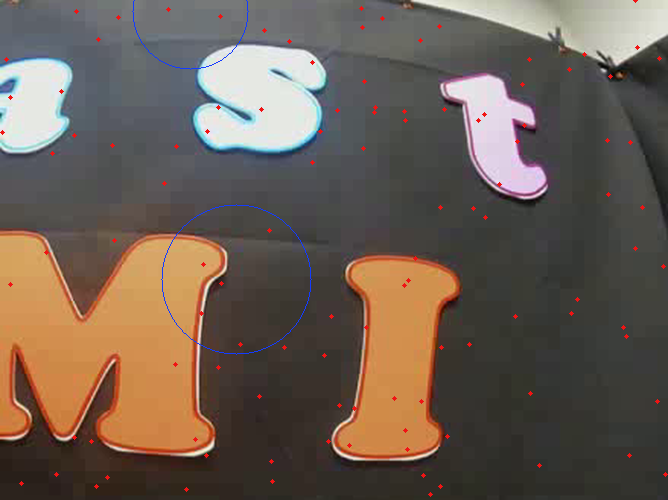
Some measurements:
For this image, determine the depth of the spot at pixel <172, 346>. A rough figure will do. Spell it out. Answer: Sixty-two centimetres
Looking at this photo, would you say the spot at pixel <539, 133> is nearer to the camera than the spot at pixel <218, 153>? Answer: No
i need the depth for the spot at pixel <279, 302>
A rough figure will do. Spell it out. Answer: Sixty-eight centimetres
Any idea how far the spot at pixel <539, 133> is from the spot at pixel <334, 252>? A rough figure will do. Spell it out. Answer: Fifty-seven centimetres
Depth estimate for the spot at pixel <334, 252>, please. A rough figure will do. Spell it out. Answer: Seventy-two centimetres
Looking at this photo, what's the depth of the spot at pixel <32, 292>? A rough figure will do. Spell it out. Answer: Sixty centimetres
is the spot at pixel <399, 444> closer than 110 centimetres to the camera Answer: Yes
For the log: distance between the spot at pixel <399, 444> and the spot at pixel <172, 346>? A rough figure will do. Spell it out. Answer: Thirty-six centimetres
